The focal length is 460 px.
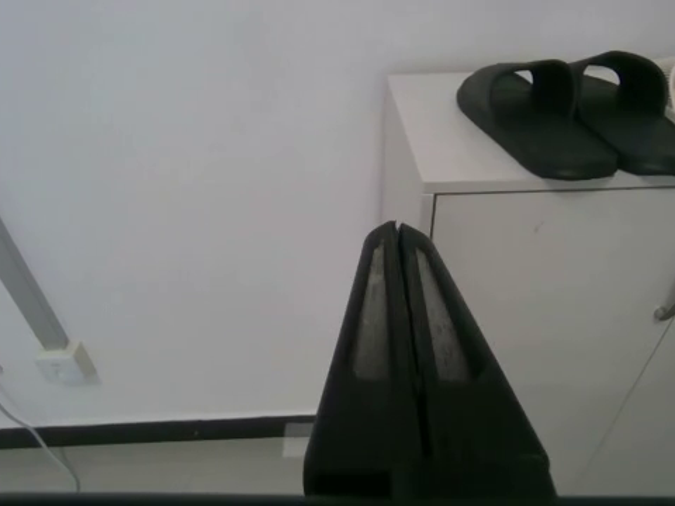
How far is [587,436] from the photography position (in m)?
0.473

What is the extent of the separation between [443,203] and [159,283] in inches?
18.32

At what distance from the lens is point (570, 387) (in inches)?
16.41

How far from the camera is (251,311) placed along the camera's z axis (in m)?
0.663

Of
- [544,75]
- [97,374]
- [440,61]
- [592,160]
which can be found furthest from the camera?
[97,374]

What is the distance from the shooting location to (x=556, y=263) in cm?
32.4

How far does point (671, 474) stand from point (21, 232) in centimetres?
85.1

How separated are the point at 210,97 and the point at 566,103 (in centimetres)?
34.8

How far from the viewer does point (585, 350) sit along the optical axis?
15.16 inches

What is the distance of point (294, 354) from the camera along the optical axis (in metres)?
0.719

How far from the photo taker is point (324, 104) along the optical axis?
19.65 inches

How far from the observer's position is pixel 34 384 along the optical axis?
29.07 inches

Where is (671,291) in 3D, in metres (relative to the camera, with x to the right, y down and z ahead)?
(0.265, 0.031, 0.348)

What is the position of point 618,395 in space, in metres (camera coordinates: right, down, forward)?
(0.273, 0.139, 0.429)

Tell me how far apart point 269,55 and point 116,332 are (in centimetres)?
45.6

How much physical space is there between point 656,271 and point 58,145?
59.4 cm

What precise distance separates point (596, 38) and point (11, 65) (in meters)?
0.605

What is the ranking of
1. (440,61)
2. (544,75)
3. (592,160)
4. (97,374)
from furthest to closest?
(97,374) > (440,61) > (544,75) > (592,160)

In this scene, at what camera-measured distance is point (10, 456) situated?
2.679 feet

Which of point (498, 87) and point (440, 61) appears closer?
point (498, 87)

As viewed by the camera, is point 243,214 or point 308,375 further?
point 308,375

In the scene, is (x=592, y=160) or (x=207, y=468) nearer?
(x=592, y=160)

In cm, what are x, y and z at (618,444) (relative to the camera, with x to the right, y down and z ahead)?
(30.9, 21.2, 48.3)
